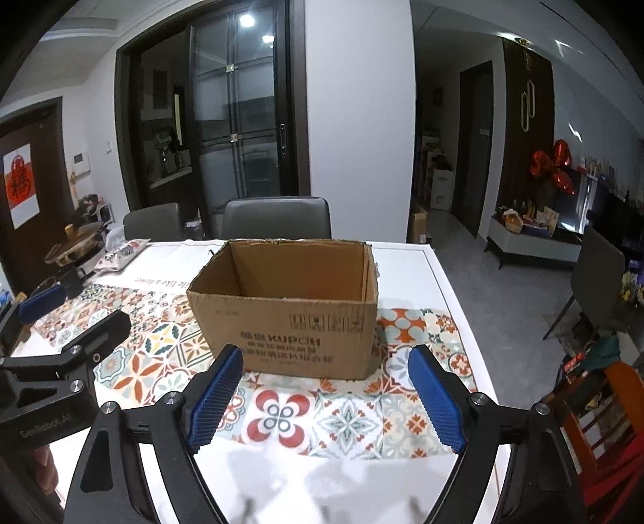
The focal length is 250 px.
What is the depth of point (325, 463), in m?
0.237
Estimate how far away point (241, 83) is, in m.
1.137
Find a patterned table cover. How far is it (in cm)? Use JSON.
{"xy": [376, 417], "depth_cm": 28.8}
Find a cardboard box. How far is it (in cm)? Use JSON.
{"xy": [298, 304], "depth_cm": 26.0}
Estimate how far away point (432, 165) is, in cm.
317.0
